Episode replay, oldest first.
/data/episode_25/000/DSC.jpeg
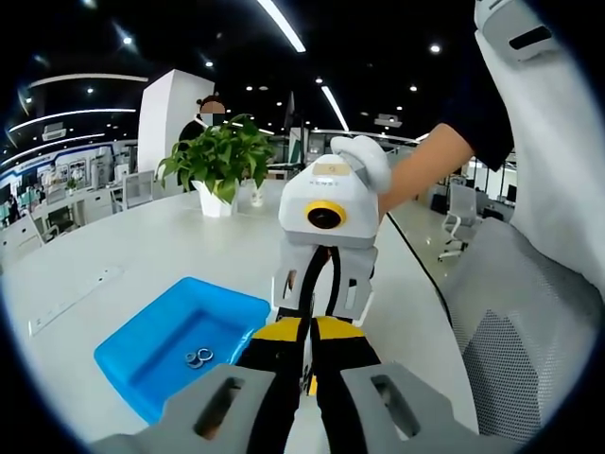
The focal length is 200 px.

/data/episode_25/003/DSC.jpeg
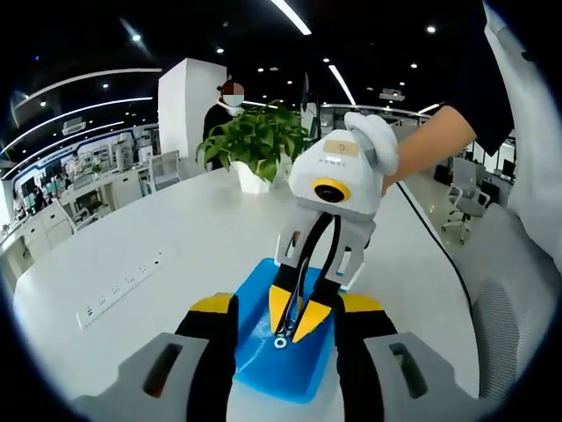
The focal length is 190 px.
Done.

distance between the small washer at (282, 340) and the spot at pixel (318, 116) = 79.1 in
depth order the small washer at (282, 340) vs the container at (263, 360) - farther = the small washer
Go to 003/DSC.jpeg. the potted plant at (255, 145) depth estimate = 22.1 in
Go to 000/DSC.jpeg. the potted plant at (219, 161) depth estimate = 20.4 in
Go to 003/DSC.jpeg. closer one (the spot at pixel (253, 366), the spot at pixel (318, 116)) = the spot at pixel (253, 366)
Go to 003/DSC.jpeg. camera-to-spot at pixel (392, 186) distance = 29.5 in
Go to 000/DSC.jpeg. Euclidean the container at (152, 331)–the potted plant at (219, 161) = 19.3 in
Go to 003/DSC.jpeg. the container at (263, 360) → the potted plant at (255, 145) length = 21.9 in
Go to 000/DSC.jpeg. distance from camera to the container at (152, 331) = 5.8 in
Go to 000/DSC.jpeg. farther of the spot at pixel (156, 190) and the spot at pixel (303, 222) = the spot at pixel (156, 190)
